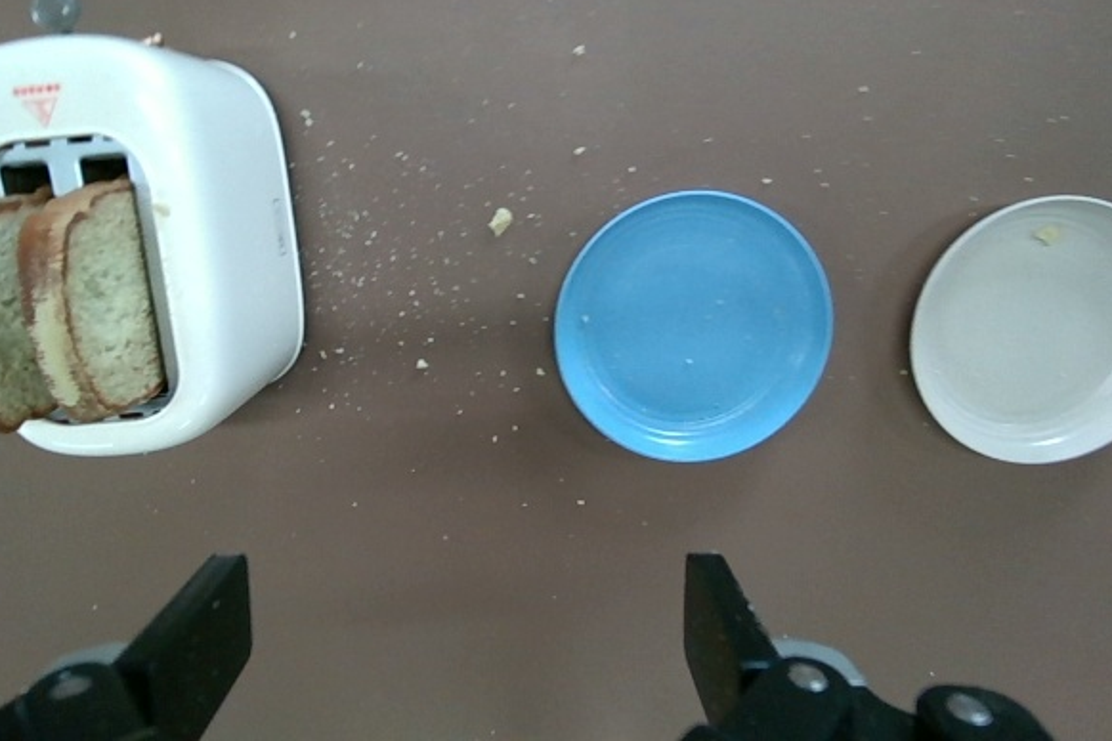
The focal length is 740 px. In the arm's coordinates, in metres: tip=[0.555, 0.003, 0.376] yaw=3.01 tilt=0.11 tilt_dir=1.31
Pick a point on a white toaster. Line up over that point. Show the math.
White toaster: pixel (65, 111)
Where the gripper would land: (510, 271)
Offset right in the image: about -0.215 m
Offset up in the image: about 0.114 m
Image right, in the arm's axes = (cos(yaw), sin(yaw)) = (cos(3.01), sin(3.01)) = (-0.991, 0.131)
Image up, in the arm's axes = (-sin(yaw), cos(yaw)) = (-0.131, -0.991)
Move = offset right * image right + offset up * image up = -0.215 * (-0.991, 0.131) + 0.114 * (-0.131, -0.991) = (0.198, -0.141) m
Target = tip + move = (0.555, 0.003) + (0.198, -0.141) = (0.753, -0.138) m
Length of the move = sqrt(0.198^2 + (-0.141)^2) = 0.243 m
Lined up to begin with (within 0.02 m)? 0.243 >= 0.02, so no
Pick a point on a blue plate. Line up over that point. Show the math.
Blue plate: pixel (694, 310)
Where the gripper would land: (510, 271)
Offset right in the image: about 0.134 m
Offset up in the image: about -0.030 m
Image right, in the arm's axes = (cos(yaw), sin(yaw)) = (cos(3.01), sin(3.01)) = (-0.991, 0.131)
Image up, in the arm's axes = (-sin(yaw), cos(yaw)) = (-0.131, -0.991)
Move = offset right * image right + offset up * image up = 0.134 * (-0.991, 0.131) + (-0.030) * (-0.131, -0.991) = (-0.129, 0.047) m
Target = tip + move = (0.555, 0.003) + (-0.129, 0.047) = (0.426, 0.050) m
Length of the move = sqrt((-0.129)^2 + 0.047^2) = 0.137 m
Lined up to begin with (within 0.02 m)? 0.137 >= 0.02, so no
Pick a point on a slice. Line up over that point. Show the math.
Slice: pixel (86, 306)
Where the gripper would land: (510, 271)
Offset right in the image: about -0.187 m
Offset up in the image: about 0.025 m, after correcting for the viewing angle (in raw pixels, the point is below the landing spot)
Image right, in the arm's axes = (cos(yaw), sin(yaw)) = (cos(3.01), sin(3.01)) = (-0.991, 0.131)
Image up, in the arm's axes = (-sin(yaw), cos(yaw)) = (-0.131, -0.991)
Move = offset right * image right + offset up * image up = -0.187 * (-0.991, 0.131) + 0.025 * (-0.131, -0.991) = (0.182, -0.049) m
Target = tip + move = (0.555, 0.003) + (0.182, -0.049) = (0.737, -0.046) m
Length of the move = sqrt(0.182^2 + (-0.049)^2) = 0.188 m
Lined up to begin with (within 0.02 m)? 0.188 >= 0.02, so no
